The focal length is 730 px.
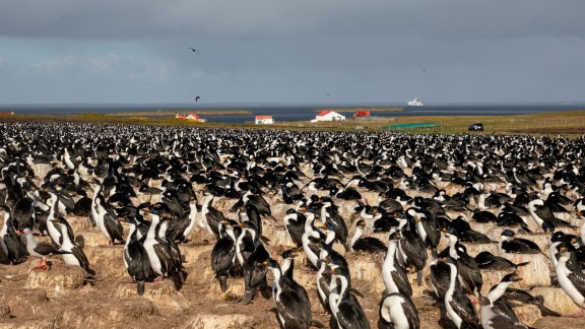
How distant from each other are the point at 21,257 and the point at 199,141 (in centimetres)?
4454

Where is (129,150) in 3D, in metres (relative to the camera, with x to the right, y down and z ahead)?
(-10.94, -0.91, 49.52)

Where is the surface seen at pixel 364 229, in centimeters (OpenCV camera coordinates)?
(220, 201, 2235)

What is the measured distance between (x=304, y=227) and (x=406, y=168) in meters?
26.2

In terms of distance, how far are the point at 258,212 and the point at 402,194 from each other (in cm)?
729

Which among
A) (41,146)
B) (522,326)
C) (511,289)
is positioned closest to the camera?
(522,326)

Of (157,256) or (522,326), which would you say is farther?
(157,256)

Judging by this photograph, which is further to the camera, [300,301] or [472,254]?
[472,254]

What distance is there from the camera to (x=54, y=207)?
23.3 meters

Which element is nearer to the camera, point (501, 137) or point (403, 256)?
point (403, 256)

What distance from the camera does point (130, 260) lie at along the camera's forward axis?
54.2 feet

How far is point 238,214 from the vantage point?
23.7m

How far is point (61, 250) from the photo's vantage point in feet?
59.8

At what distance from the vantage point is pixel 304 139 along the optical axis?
66769 millimetres

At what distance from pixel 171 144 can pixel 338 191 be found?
1277 inches

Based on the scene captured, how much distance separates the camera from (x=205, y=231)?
82.3ft

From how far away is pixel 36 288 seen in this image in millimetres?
16223

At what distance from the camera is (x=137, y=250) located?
54.3 feet

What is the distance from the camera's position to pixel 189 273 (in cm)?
1855

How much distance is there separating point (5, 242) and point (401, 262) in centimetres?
1012

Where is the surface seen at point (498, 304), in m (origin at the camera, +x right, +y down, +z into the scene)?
(3.72, 2.52, 13.06)

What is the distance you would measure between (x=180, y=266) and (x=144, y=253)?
1.63 m

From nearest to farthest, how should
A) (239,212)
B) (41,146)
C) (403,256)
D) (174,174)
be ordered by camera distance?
(403,256) < (239,212) < (174,174) < (41,146)
